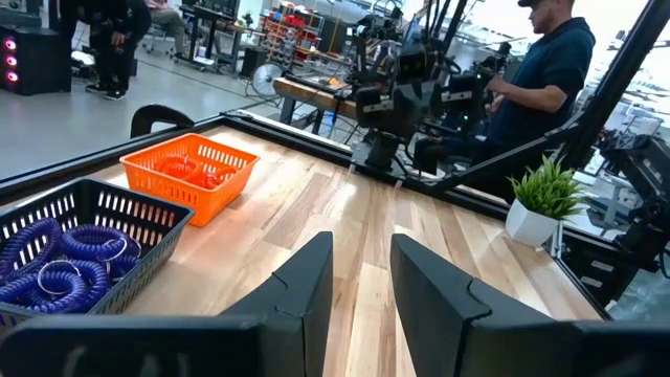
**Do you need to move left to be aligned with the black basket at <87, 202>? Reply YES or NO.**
YES

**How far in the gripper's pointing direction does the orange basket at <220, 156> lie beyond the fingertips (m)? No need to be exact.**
0.40 metres

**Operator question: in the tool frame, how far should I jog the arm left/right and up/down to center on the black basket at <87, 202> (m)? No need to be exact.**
0.25 metres left, then 0.07 metres down

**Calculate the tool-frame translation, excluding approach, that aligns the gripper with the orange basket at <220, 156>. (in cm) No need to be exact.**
19 centimetres left, then 7 centimetres down

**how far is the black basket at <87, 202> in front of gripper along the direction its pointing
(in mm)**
205 millimetres

